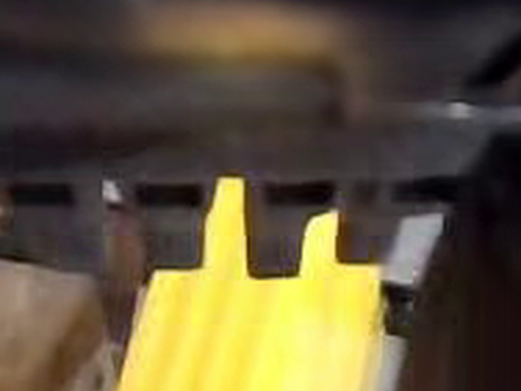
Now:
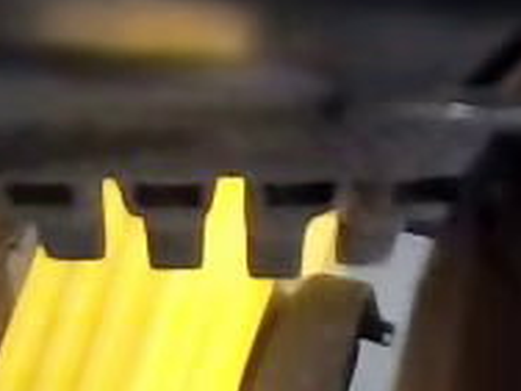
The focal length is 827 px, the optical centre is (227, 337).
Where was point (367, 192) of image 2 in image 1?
on the gripper
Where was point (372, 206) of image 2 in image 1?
on the gripper
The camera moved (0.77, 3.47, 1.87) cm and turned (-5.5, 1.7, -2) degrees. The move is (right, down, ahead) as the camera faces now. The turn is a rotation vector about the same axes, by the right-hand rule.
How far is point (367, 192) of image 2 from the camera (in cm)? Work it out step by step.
Same point in image 1: it moves with the camera, so can't triangulate
Estimated depth ≈ 9.0 cm
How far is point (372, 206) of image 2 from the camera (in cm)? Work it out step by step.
Same point in image 1: it moves with the camera, so can't triangulate
Estimated depth ≈ 9.6 cm
